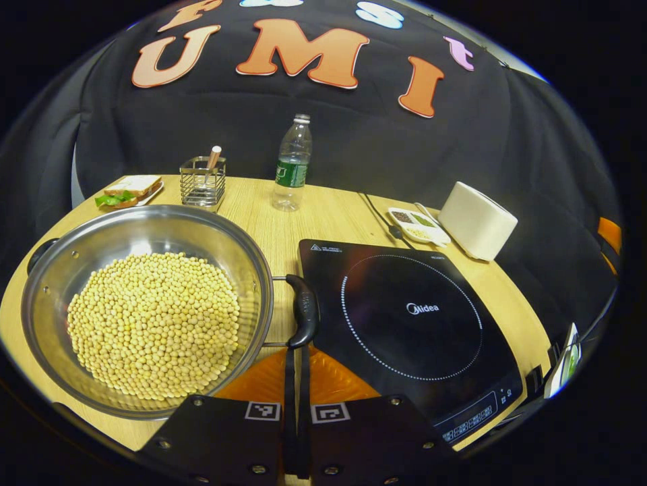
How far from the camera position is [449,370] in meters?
0.147

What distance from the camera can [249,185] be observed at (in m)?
0.545

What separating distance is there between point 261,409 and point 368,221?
48.7 cm

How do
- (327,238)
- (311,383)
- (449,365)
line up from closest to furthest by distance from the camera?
(311,383)
(449,365)
(327,238)

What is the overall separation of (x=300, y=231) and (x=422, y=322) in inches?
10.92

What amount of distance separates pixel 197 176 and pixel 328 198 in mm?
350

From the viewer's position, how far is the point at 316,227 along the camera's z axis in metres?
0.428

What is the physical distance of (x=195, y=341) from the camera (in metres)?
0.151

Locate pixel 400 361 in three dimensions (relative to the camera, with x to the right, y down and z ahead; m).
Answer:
(0.072, 0.116, 0.154)

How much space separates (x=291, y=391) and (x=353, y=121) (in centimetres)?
72.6

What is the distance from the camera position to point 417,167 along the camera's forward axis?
71.4cm

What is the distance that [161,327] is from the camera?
148 millimetres

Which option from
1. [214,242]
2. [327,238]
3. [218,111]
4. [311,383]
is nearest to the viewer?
[311,383]

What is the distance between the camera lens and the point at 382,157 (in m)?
0.675

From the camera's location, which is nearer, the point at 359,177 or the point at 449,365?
the point at 449,365

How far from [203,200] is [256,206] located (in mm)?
119

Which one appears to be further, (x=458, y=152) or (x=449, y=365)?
(x=458, y=152)

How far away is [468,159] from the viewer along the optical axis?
70.6 cm

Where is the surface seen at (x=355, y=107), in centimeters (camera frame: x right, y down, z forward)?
(11.6, -47.9, 54.7)

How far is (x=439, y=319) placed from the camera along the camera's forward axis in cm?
20.6

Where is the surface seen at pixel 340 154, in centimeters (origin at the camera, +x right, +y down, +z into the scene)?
(6.3, -32.5, 65.0)

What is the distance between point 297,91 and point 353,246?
556 millimetres

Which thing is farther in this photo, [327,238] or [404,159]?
[404,159]
